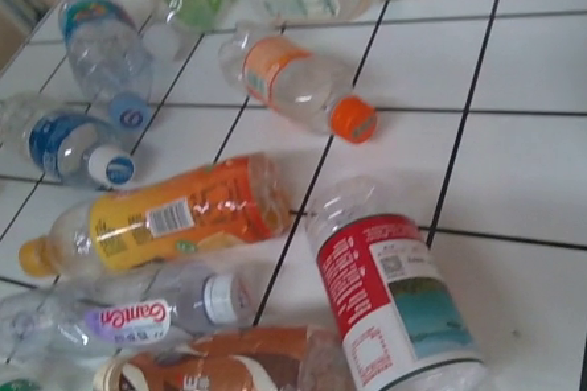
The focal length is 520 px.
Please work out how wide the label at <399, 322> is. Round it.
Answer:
Around 0.06 m
